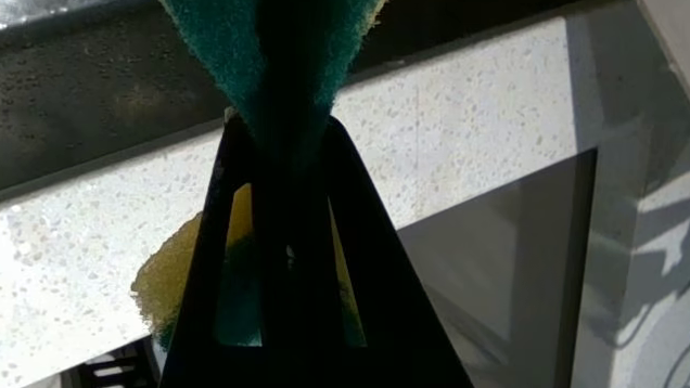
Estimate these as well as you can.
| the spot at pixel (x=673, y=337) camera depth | 647 mm. |
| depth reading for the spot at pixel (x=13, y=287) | 306 mm. |
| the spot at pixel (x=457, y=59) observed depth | 402 mm. |
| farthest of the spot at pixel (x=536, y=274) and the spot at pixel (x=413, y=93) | The spot at pixel (x=536, y=274). |
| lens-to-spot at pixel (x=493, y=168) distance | 451 mm. |
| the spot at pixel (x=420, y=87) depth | 394 mm. |
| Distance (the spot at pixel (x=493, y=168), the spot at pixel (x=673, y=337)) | 299 mm. |
